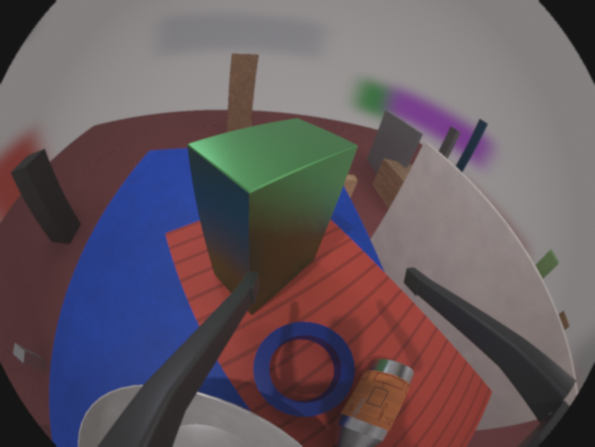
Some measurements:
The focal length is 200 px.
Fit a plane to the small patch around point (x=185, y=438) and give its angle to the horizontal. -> 0 degrees
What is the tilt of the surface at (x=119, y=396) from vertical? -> 9 degrees
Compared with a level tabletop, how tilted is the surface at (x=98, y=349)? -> 0 degrees
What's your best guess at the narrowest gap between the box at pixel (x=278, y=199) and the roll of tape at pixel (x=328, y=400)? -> 35 mm
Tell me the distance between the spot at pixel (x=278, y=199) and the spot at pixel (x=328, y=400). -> 198 mm
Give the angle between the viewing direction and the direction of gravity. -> 46 degrees
